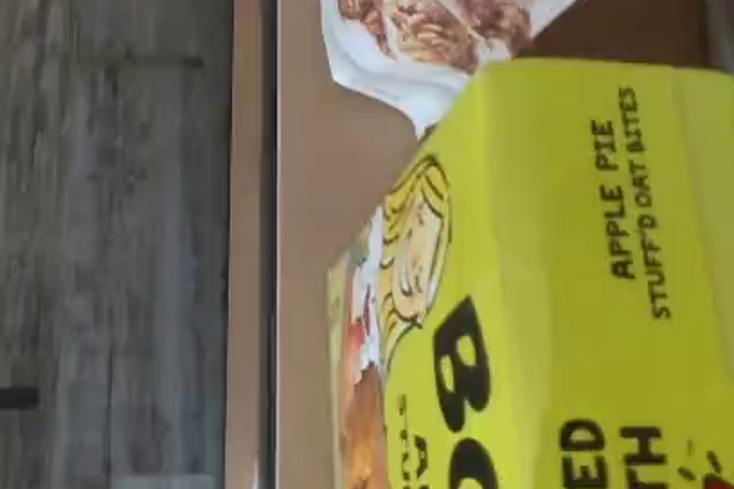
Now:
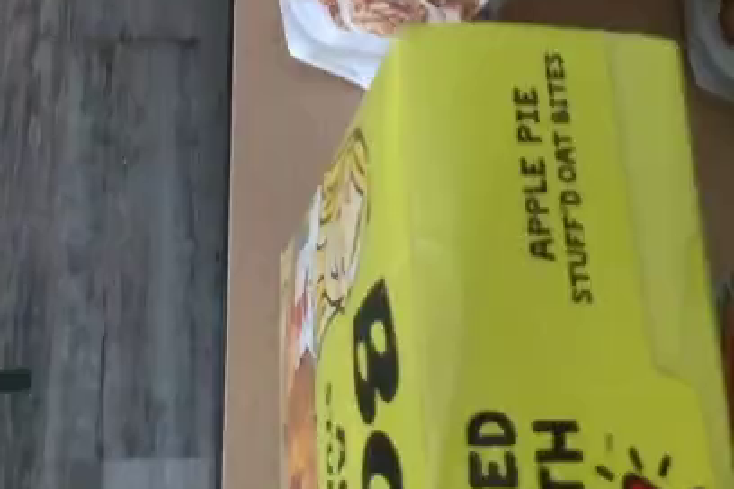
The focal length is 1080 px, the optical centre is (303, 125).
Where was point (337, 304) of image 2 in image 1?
[411, 320]
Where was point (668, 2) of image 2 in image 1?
[692, 31]
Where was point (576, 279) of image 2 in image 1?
[655, 297]
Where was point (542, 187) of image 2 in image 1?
[621, 212]
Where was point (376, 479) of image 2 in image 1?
[467, 482]
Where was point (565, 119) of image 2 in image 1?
[640, 149]
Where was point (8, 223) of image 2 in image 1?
[15, 241]
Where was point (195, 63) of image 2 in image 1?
[200, 83]
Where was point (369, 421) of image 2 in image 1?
[457, 429]
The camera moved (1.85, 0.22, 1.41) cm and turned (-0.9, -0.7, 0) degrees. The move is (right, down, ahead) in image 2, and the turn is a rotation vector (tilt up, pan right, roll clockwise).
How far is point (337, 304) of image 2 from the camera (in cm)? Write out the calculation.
Match in image 1: (411, 320)
Lens distortion: small
Corrected for the turn = (411, 320) rotated by (0.9, 0.7, 0) degrees = (424, 303)
Parallax in x = 424 - 337 = 87 px
Pixels from centre = 424 - 303 = 121 px
Depth = (focal length * move right - pixels from centre * move ahead) / parallax = (1080 * 1.85 - 121 * 1.41) / 87 = (1998 - 170.61) / 87 = 1827.39 / 87 = 21.0 cm
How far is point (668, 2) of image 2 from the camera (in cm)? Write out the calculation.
Match in image 1: (692, 31)
Lens distortion: small
Corrected for the turn = (692, 31) rotated by (0.9, 0.7, 0) degrees = (708, 13)
Parallax in x = 708 - 668 = 40 px
Pixels from centre = 708 - 303 = 405 px
Depth = (focal length * move right - pixels from centre * move ahead) / parallax = (1080 * 1.85 - 405 * 1.41) / 40 = (1998 - 571.05) / 40 = 1426.95 / 40 = 35.7 cm
